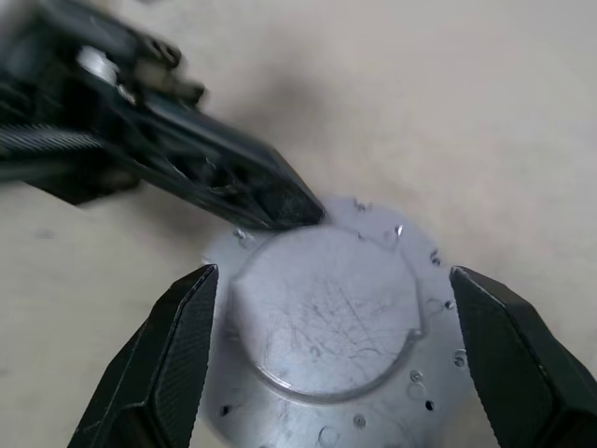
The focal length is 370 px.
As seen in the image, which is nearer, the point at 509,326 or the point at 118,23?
the point at 509,326

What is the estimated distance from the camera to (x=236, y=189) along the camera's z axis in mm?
125

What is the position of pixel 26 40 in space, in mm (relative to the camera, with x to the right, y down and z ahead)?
(-81, -55, 108)

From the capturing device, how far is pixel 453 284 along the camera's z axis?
0.09m

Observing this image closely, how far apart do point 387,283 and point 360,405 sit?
36 mm

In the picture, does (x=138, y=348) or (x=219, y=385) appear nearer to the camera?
(x=138, y=348)

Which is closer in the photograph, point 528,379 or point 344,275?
point 528,379

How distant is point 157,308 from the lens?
7.7 cm

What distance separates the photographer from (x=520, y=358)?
0.231 ft

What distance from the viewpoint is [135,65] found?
0.11 m

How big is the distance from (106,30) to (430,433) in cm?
14.6

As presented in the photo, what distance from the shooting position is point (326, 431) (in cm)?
9.3

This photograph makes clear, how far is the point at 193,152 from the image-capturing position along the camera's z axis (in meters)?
0.12

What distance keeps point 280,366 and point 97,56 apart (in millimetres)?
108

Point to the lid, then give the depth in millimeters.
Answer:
[326, 308], 109 millimeters

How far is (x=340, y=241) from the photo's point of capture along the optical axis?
0.12 metres

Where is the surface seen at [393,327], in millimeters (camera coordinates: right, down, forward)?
(29, 30, 106)

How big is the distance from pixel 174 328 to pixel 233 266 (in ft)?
0.17
